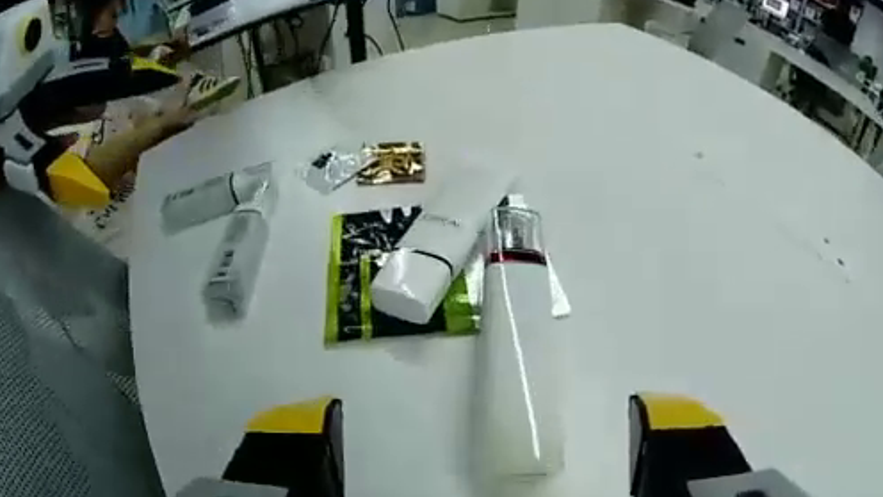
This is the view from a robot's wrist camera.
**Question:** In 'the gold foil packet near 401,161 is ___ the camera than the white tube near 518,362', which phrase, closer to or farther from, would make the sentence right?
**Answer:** Farther from

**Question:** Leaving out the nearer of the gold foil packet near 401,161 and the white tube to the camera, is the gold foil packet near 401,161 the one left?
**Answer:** Yes

